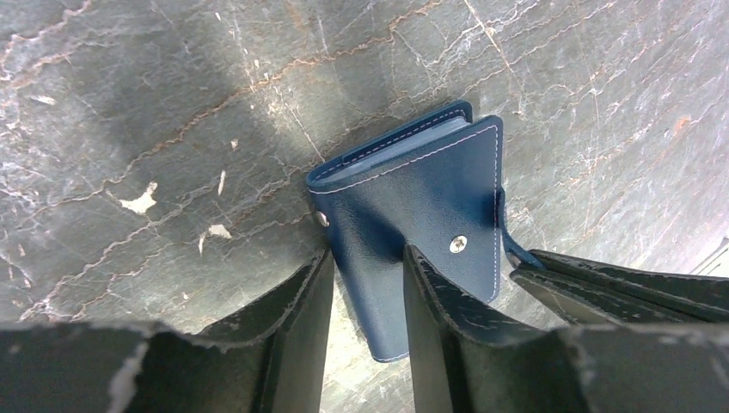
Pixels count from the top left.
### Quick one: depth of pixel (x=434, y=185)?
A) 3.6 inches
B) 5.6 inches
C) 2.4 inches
B) 5.6 inches

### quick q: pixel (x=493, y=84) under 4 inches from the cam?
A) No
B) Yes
A) No

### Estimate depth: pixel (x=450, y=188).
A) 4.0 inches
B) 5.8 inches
B) 5.8 inches

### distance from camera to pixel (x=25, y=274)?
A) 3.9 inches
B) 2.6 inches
A) 3.9 inches

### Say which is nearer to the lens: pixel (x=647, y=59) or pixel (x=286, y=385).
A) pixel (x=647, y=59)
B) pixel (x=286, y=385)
B) pixel (x=286, y=385)

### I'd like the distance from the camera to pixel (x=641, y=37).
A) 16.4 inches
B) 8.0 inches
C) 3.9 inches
B) 8.0 inches

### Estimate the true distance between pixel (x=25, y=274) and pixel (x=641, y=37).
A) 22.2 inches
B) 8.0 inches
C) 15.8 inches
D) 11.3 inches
D) 11.3 inches

